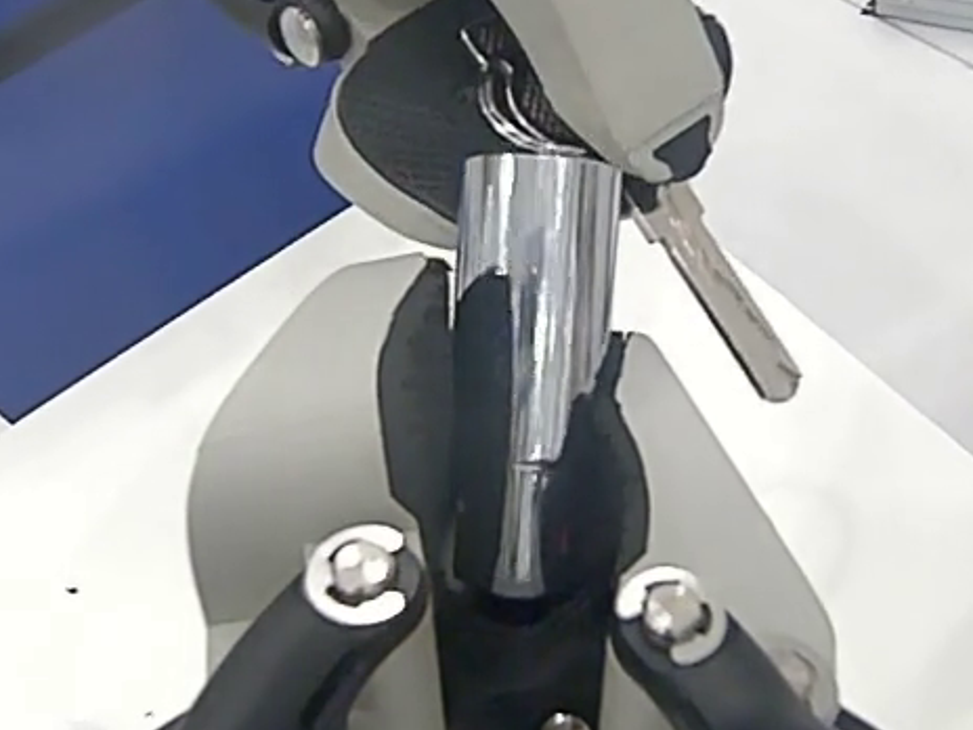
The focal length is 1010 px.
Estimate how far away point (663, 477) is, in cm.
10.2
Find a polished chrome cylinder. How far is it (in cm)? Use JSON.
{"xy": [535, 217], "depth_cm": 11.5}
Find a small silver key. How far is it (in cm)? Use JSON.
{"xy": [676, 225], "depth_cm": 13.2}
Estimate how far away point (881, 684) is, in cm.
34.8
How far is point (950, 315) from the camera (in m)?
1.153
